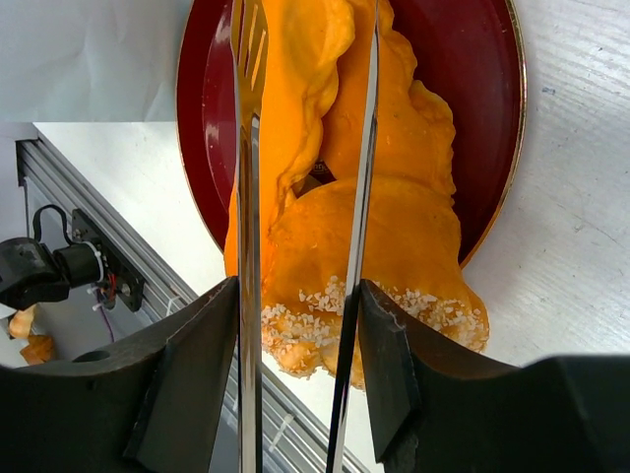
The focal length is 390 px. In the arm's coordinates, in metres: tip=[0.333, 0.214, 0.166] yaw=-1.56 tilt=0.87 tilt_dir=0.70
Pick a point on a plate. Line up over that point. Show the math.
Plate: at (467, 43)
Spot straight below the gripper: (338, 267)
Gap right in the picture: about 0.012 m
Gap up in the picture: about 0.110 m
Picture right, in the arm's axes = (cos(yaw), sin(yaw)) = (cos(-1.56), sin(-1.56)) = (0.011, -1.000)
Picture up, in the arm's axes = (-sin(yaw), cos(yaw)) = (1.000, 0.011)
Move = gap right * picture right + gap up * picture up = 0.012 * (0.011, -1.000) + 0.110 * (1.000, 0.011) = (0.110, -0.011) m
Goal = tip + move = (0.333, 0.214) + (0.110, -0.011) = (0.443, 0.203) m
Distance to move = sqrt(0.110^2 + (-0.011)^2) = 0.111 m
Lined up to begin with (within 0.02 m)? 0.111 >= 0.02, so no
